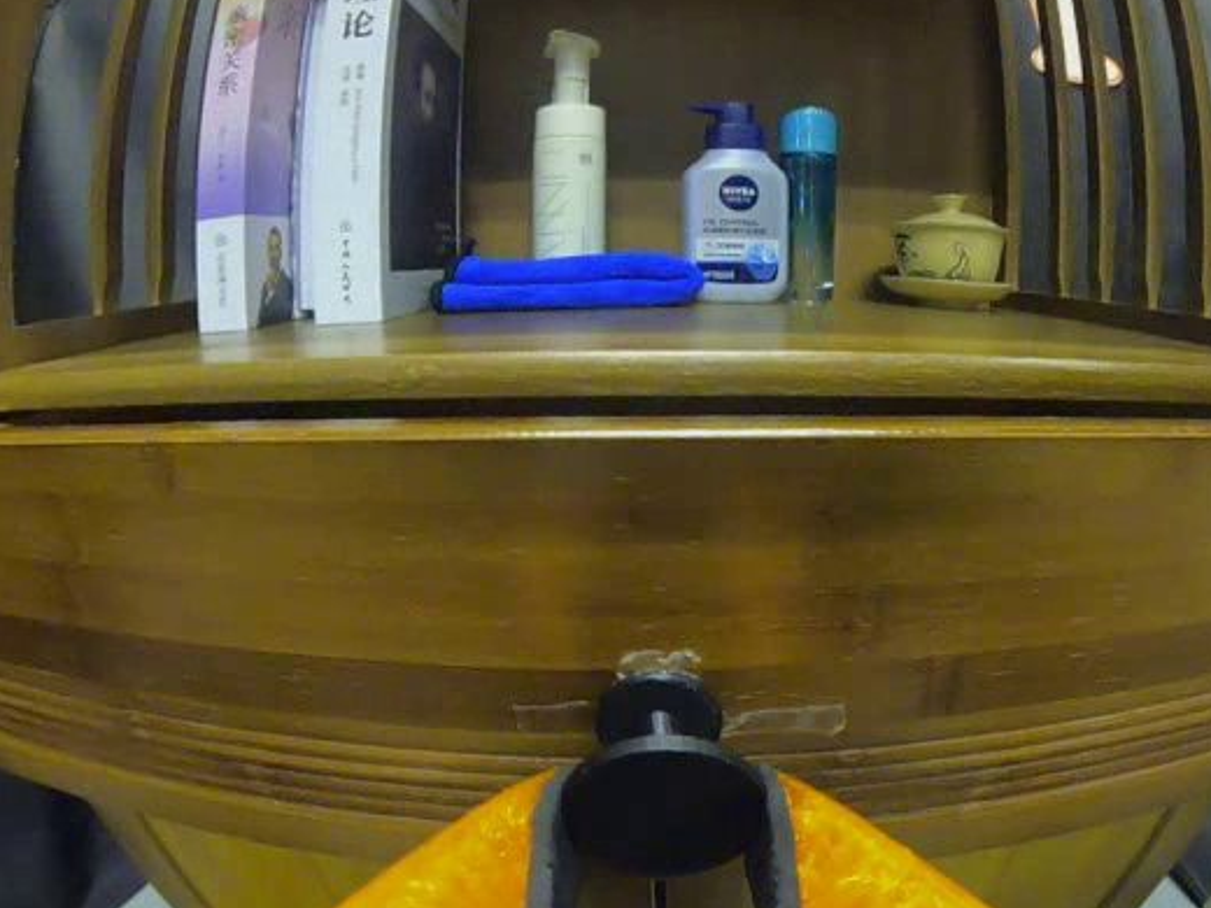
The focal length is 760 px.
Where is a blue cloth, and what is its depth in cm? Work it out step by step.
Location: (620, 266)
Edges: (457, 268), (697, 268)
Size in the image = 697 - 457 = 240 px
Real size ≈ 12.6 cm
Depth = focal length * real size / size in the image = 760 * 12.6 / 240 = 39.9 cm
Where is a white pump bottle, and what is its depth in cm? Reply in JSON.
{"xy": [567, 126], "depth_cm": 40.3}
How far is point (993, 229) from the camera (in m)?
0.437
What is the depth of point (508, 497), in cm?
15.0
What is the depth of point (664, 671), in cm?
16.3
